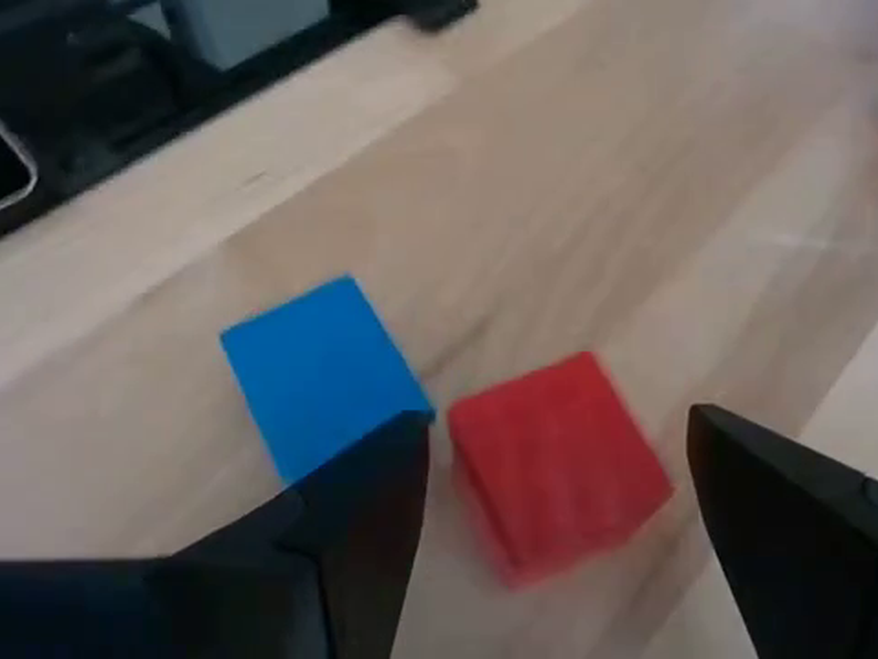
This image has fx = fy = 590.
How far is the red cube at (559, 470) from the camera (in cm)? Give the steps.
Actual size ~ 3.2 cm
Edge pixels: (521, 376), (594, 553)
Apparent size = sqrt((594 - 521)**2 + (553 - 376)**2) = 191 px
Distance from the camera = focal length * actual size / apparent size = 590 * 3.2 / 191 = 9.9 cm
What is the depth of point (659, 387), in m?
0.139
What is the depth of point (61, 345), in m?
0.139
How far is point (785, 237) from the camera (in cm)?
16.4
